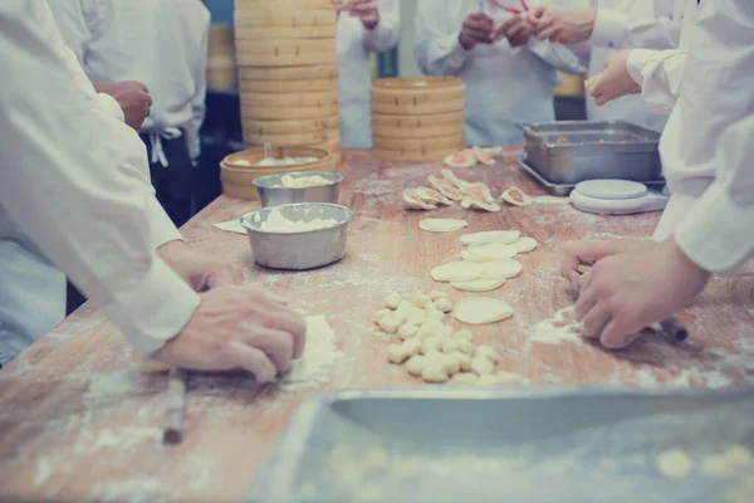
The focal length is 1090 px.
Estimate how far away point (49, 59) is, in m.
1.493
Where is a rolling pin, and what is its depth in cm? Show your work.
Pixel: (664, 326)
Edge pixels: (578, 265), (686, 338)
Size in the image = √((686 − 578)² + (338 − 265)²) = 130 px
Real size ≈ 19.0 cm
Depth = focal length × real size ÷ size in the image = 1090 × 19.0 ÷ 130 = 159.3 cm
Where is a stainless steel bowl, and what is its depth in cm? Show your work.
Pixel: (299, 242)
Edge pixels: (249, 242), (347, 232)
Size in the image = √((347 − 249)² + (242 − 232)²) = 99 px
Real size ≈ 17.0 cm
Depth = focal length × real size ÷ size in the image = 1090 × 17.0 ÷ 99 = 187.2 cm
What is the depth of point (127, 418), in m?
1.478
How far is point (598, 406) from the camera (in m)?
1.386
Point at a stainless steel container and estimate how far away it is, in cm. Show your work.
Pixel: (592, 151)
Edge pixels: (525, 147), (659, 155)
Size in the image = √((659 − 525)² + (155 − 147)²) = 134 px
Real size ≈ 28.0 cm
Depth = focal length × real size ÷ size in the image = 1090 × 28.0 ÷ 134 = 227.8 cm
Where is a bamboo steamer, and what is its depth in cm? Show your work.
Pixel: (254, 155)
Edge pixels: (220, 179), (329, 155)
Size in the image = √((329 − 220)² + (179 − 155)²) = 112 px
Real size ≈ 24.3 cm
Depth = focal length × real size ÷ size in the image = 1090 × 24.3 ÷ 112 = 236.5 cm
